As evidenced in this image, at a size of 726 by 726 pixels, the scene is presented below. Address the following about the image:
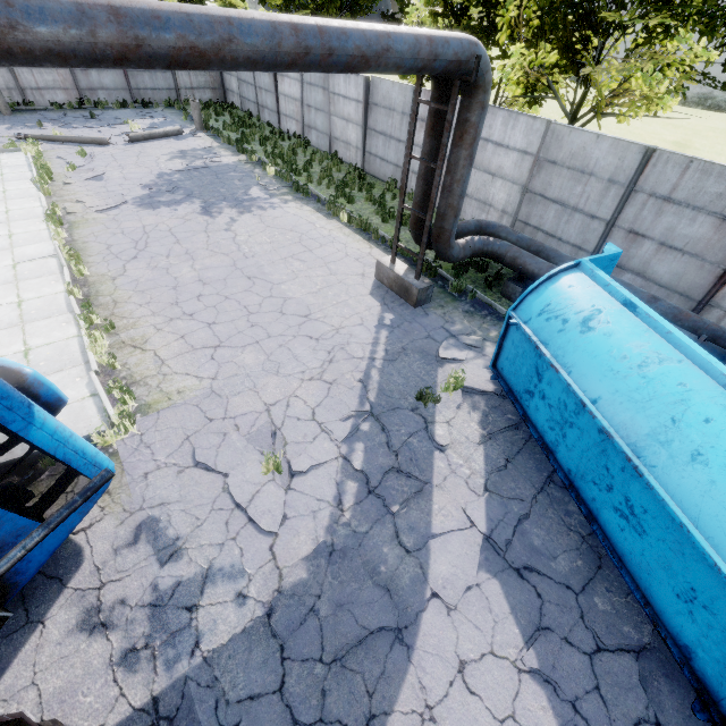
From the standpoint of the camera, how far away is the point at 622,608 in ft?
15.8

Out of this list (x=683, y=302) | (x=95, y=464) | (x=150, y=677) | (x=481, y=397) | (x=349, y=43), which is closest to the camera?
(x=150, y=677)

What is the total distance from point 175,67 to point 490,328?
7.80m

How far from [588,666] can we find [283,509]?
4.30 metres

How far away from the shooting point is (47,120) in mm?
20031

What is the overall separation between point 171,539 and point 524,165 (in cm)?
1337

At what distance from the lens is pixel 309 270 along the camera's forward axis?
1058cm

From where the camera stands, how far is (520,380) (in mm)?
6332

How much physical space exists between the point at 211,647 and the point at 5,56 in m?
6.46

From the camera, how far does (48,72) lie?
21.3m

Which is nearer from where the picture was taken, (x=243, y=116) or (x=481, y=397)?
(x=481, y=397)

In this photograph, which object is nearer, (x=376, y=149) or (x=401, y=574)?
(x=401, y=574)

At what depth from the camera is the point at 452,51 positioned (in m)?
6.06

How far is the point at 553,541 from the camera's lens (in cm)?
539

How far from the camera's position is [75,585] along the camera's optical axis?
179 inches

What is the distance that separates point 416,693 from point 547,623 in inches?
74.5

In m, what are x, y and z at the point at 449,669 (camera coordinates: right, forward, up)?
(1.01, 4.24, -3.59)

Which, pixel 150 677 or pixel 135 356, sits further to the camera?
pixel 135 356

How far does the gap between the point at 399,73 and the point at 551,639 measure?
27.7 feet

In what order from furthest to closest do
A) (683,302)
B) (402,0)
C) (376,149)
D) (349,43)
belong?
(402,0) → (376,149) → (683,302) → (349,43)

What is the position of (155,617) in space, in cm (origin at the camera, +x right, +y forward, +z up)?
(-250, 438, -307)

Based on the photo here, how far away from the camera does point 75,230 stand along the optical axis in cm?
1120

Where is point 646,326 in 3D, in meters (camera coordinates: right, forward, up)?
(3.85, 4.94, 0.50)
